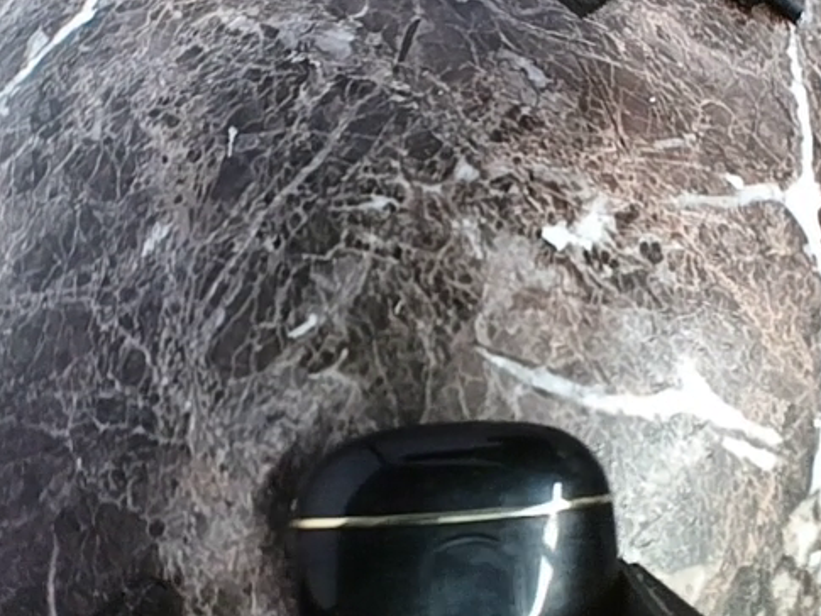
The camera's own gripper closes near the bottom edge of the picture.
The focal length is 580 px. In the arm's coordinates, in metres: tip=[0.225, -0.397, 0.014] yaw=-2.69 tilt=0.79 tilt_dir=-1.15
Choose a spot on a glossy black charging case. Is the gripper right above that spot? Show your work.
Glossy black charging case: at (454, 547)
Spot straight below the gripper: (392, 608)
Error right in the picture ≈ 0.008 m
Error up in the picture ≈ 0.012 m
Picture right, in the arm's axes = (cos(yaw), sin(yaw)) = (cos(-2.69), sin(-2.69)) = (-0.900, -0.436)
Picture up, in the arm's axes = (-sin(yaw), cos(yaw)) = (0.436, -0.900)
Move = error right · picture right + error up · picture up = 0.008 · (-0.900, -0.436) + 0.012 · (0.436, -0.900) = (-0.002, -0.014) m
Goal = tip + move = (0.225, -0.397) + (-0.002, -0.014) = (0.223, -0.411) m
Length of the move = √((-0.002)² + (-0.014)²) = 0.014 m
Lined up (within 0.02 m)? 0.014 < 0.02, so yes
